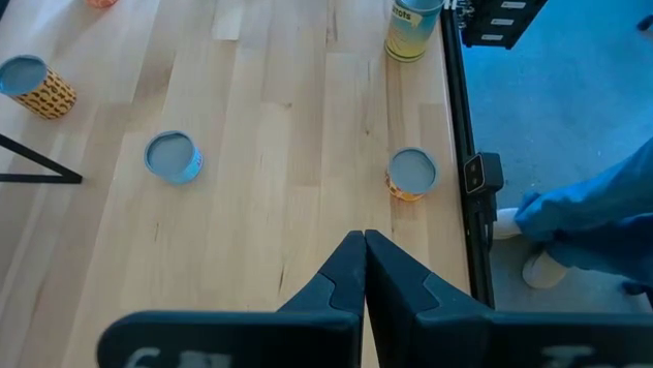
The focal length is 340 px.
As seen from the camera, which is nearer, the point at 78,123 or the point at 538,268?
the point at 78,123

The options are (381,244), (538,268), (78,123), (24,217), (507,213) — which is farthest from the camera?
(507,213)

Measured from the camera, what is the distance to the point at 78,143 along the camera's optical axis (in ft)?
1.546

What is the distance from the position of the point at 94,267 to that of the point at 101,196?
0.093 m

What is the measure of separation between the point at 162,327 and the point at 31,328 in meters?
0.505

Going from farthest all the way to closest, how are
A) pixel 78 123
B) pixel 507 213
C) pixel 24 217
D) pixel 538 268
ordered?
pixel 507 213 → pixel 538 268 → pixel 78 123 → pixel 24 217

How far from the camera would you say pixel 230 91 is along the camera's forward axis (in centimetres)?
50.6

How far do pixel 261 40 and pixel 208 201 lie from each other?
0.907 ft

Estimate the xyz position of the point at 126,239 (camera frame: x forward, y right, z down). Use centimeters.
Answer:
(42.6, -25.6, 7.1)

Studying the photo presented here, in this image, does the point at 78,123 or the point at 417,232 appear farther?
the point at 78,123

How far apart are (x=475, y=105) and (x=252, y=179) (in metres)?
1.309

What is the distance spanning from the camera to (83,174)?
0.455 metres

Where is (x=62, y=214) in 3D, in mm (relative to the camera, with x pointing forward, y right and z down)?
(436, -345, 40)

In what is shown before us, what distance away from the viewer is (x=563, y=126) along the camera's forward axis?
4.738ft

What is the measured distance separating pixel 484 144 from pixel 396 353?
150.3cm

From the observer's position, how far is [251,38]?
54.3cm

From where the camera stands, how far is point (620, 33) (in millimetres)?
1647

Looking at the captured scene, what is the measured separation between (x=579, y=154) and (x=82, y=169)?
1.698 meters

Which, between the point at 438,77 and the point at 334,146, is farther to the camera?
the point at 438,77

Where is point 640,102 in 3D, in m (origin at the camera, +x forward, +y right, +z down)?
(1.495, 1.425, -0.369)

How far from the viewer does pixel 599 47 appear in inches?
63.50

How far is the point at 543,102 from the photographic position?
4.872 ft

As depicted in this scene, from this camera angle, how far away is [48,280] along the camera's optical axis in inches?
16.02
